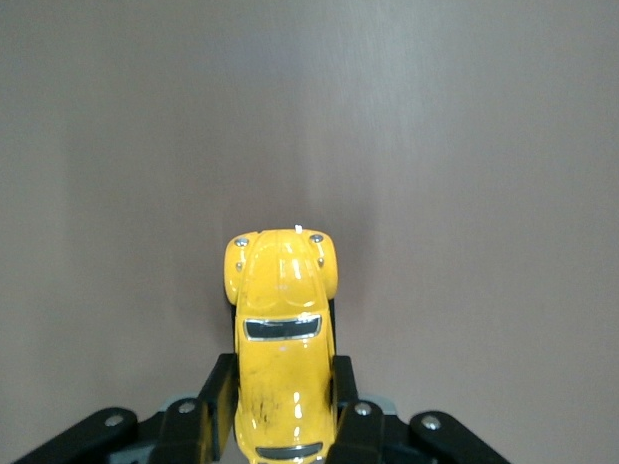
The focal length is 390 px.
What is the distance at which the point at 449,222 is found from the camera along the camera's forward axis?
0.178 meters

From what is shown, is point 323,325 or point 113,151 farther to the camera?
point 113,151

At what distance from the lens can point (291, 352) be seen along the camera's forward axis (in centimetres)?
14.4

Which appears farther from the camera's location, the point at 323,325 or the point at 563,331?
the point at 563,331

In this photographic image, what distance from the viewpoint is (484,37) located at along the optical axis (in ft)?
0.580

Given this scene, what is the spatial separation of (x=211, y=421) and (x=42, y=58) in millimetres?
171

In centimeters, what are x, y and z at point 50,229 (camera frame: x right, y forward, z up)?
(-11.7, 17.4, 0.1)

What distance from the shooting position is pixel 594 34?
0.583 feet

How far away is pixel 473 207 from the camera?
0.584 ft

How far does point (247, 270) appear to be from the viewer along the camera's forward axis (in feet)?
0.499

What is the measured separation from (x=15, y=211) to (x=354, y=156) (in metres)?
0.155

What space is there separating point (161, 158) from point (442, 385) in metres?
0.166

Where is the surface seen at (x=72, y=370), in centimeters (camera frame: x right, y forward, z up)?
(-10.8, 17.6, -6.3)

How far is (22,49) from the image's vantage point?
0.567 feet

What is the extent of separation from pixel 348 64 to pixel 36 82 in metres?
0.140

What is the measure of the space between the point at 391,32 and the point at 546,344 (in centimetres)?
16.2

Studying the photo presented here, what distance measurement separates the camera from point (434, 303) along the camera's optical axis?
0.178 meters

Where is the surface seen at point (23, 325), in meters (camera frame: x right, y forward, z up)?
(-0.130, 0.175, -0.043)

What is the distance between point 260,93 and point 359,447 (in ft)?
0.477

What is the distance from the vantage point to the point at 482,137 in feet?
0.583

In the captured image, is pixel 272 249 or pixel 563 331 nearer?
pixel 272 249
